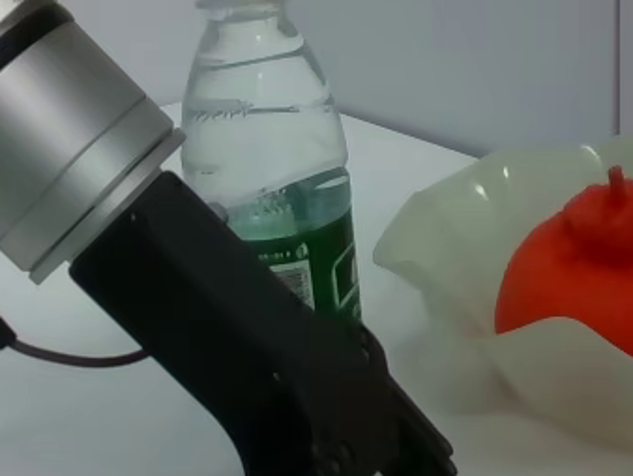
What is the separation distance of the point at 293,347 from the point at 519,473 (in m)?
0.152

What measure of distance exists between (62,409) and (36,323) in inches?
3.65

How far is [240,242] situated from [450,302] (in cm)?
17.7

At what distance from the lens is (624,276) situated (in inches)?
16.33

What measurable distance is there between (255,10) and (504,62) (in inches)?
12.66

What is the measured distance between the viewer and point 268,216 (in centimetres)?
39.1

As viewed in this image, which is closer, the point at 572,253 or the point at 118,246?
the point at 118,246

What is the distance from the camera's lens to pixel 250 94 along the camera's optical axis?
0.383 m

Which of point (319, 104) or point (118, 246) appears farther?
point (319, 104)

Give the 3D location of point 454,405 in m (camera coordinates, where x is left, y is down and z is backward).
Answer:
(-0.053, 0.065, -0.437)

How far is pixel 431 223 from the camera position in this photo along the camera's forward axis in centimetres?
47.8

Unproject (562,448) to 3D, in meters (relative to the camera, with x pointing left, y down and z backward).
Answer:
(-0.087, 0.075, -0.403)

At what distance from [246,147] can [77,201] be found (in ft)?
0.402

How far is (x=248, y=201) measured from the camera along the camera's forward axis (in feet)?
1.278

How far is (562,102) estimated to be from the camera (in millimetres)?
638

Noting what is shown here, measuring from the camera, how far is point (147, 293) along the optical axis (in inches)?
10.81

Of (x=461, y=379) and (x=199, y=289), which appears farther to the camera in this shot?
(x=461, y=379)

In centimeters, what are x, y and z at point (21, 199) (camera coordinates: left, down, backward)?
(7.1, -0.9, -27.1)

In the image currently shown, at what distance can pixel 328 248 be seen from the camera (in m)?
0.401

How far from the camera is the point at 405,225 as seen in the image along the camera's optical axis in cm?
46.7

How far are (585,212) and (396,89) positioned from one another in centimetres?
36.4

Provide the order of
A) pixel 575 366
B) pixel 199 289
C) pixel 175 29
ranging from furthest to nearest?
1. pixel 175 29
2. pixel 575 366
3. pixel 199 289

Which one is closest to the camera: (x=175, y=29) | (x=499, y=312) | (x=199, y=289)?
(x=199, y=289)
